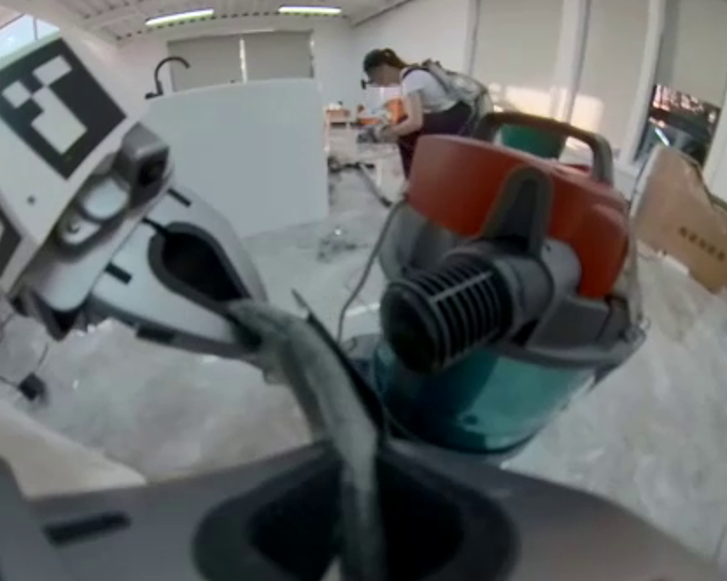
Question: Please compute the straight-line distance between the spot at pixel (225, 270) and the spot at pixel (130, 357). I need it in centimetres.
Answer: That's roughly 63.4cm.

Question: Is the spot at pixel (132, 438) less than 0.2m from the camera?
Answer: no

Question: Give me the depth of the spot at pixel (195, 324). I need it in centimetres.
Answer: 12.6cm from the camera.

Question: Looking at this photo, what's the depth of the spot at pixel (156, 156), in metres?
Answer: Somewhere near 0.103m.

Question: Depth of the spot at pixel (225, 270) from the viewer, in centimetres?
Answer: The spot at pixel (225, 270) sits about 15.4cm away.

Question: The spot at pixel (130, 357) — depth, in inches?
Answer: 20.2in from the camera.

